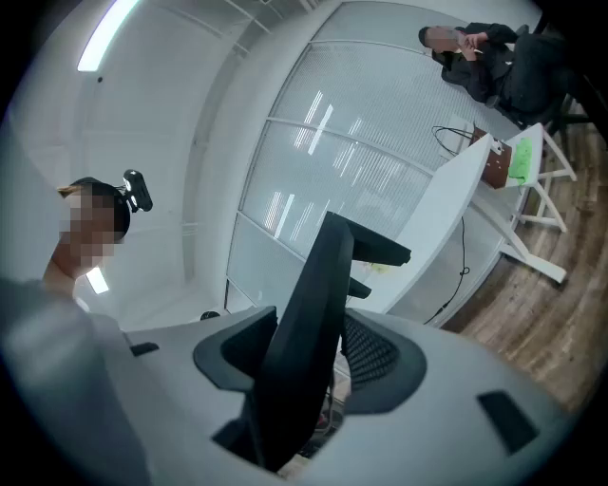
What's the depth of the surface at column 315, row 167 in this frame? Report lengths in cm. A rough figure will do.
109
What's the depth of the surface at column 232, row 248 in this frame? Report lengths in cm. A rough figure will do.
178
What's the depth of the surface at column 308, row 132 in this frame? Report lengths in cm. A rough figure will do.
105
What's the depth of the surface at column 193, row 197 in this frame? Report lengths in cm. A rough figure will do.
193
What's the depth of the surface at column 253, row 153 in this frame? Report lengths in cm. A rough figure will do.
130
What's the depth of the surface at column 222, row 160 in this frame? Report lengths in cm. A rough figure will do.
155
